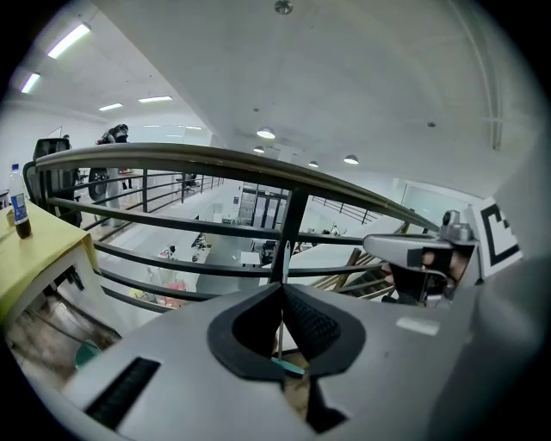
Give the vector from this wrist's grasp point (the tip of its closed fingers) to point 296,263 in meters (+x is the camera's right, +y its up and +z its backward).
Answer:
(0.340, -0.758, -2.234)

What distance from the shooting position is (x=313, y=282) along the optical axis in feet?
8.55

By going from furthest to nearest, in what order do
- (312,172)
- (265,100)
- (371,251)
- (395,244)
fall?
1. (265,100)
2. (312,172)
3. (371,251)
4. (395,244)

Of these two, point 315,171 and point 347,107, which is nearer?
point 315,171

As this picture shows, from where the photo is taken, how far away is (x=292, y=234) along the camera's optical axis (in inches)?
17.72

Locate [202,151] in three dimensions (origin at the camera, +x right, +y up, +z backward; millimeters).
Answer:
(-198, 183, -293)

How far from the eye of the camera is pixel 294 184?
0.39 m

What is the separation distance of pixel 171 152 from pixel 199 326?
406mm

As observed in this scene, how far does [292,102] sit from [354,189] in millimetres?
3928

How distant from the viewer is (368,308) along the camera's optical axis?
0.06 m

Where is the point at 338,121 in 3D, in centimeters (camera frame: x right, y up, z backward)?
(173.2, 283.5, -298.7)

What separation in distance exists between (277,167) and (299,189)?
9.5 cm

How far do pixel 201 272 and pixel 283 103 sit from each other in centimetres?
427.6

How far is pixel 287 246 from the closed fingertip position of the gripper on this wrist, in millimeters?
353

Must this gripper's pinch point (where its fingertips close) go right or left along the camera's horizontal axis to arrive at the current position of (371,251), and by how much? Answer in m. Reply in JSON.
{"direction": "right", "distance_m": 0.106}

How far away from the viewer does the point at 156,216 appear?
33.4cm

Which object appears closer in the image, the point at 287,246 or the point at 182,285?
the point at 287,246

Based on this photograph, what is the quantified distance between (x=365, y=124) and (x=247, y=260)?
5492 mm

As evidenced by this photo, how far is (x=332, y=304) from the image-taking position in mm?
64

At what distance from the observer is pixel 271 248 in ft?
17.40

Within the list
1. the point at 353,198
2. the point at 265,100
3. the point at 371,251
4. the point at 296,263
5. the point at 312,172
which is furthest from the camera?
the point at 265,100

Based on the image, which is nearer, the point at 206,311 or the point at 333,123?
the point at 206,311

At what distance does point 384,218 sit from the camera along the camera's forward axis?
2934 mm

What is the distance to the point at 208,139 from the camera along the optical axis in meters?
3.74

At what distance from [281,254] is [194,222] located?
316 mm

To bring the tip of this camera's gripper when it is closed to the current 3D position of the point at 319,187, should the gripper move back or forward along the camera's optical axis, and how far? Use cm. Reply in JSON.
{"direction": "forward", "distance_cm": 29.3}

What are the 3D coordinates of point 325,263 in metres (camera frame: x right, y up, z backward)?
(0.951, -0.881, -2.480)
